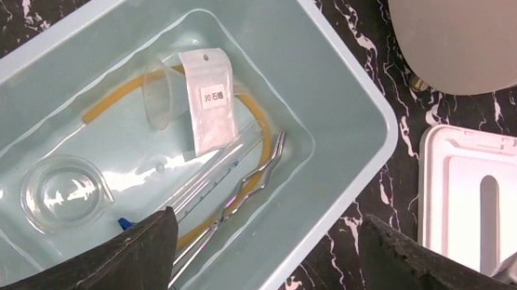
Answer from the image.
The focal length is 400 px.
- If the small white packet located at 205,61 is dragged toward the lid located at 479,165, which side of the small white packet located at 205,61 trails, right or left?
- left
- If the small white packet located at 205,61 were picked up and set down right beside the lid, would it have moved mostly away from the camera or toward the camera?
- away from the camera
- Turn the image a quarter turn counterclockwise. Which of the lid or the small white packet located at 205,61 would then be further right?
- the lid
- Pulled directly away from the camera, would the lid lead the way ahead of the small white packet located at 205,61?
- yes
- Using pixel coordinates with the origin at the top-left corner, does the small white packet located at 205,61 have a smaller x value than the lid?
- yes
